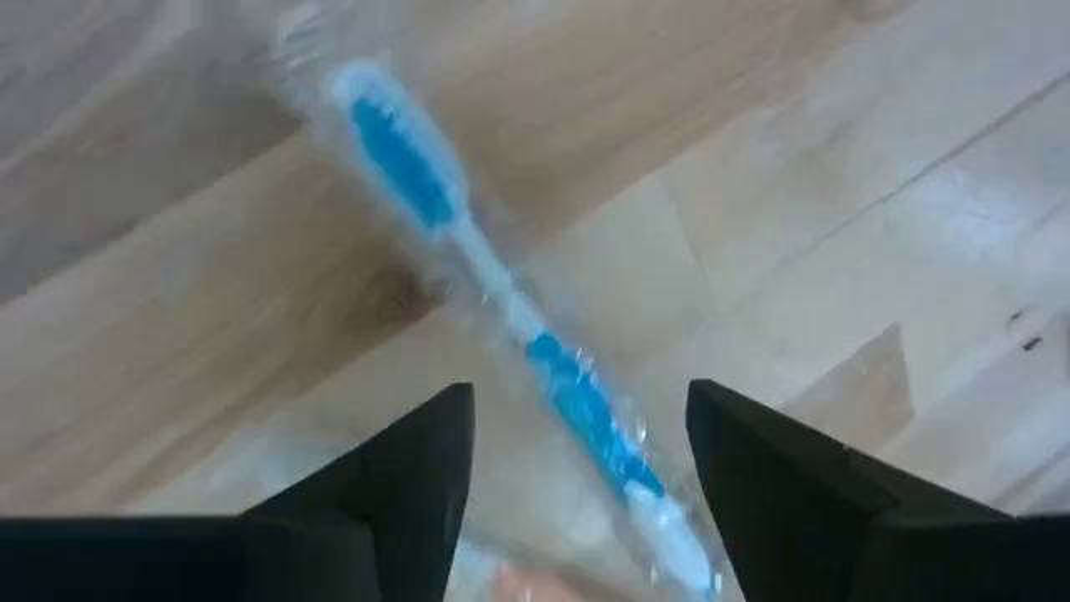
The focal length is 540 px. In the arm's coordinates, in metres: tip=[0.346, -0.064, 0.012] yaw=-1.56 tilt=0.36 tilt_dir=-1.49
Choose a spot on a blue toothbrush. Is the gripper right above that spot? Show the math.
Blue toothbrush: pixel (575, 397)
Spot straight below the gripper: (548, 359)
Error right in the picture: about 0.007 m
Error up in the picture: about -0.012 m
Picture right, in the arm's axes = (cos(yaw), sin(yaw)) = (cos(-1.56), sin(-1.56)) = (0.011, -1.000)
Picture up, in the arm's axes = (-sin(yaw), cos(yaw)) = (1.000, 0.011)
Move = error right * picture right + error up * picture up = 0.007 * (0.011, -1.000) + (-0.012) * (1.000, 0.011) = (-0.012, -0.007) m
Target = tip + move = (0.346, -0.064) + (-0.012, -0.007) = (0.334, -0.071) m
Length of the move = sqrt((-0.012)^2 + (-0.007)^2) = 0.014 m
Lined up (within 0.02 m)? 0.014 < 0.02, so yes
